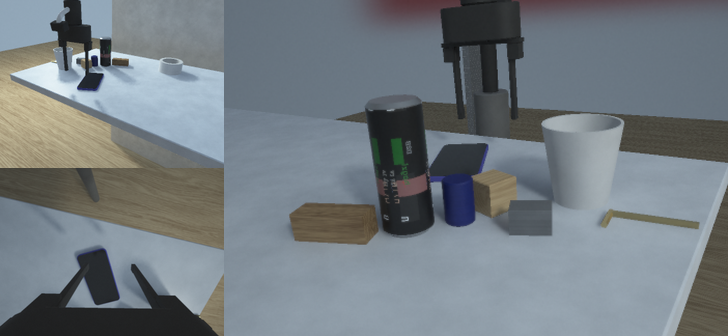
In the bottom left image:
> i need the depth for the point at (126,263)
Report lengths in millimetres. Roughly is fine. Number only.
220
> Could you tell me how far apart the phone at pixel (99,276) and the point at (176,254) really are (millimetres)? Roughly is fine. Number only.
205
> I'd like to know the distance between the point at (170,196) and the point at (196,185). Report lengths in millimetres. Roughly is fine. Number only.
308
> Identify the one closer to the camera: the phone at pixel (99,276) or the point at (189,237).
phone at pixel (99,276)
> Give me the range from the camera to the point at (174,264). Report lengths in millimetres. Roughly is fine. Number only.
225
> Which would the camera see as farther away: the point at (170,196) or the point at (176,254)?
point at (170,196)
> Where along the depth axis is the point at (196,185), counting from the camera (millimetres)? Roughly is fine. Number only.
1008
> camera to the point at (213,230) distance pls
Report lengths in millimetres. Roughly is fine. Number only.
1144
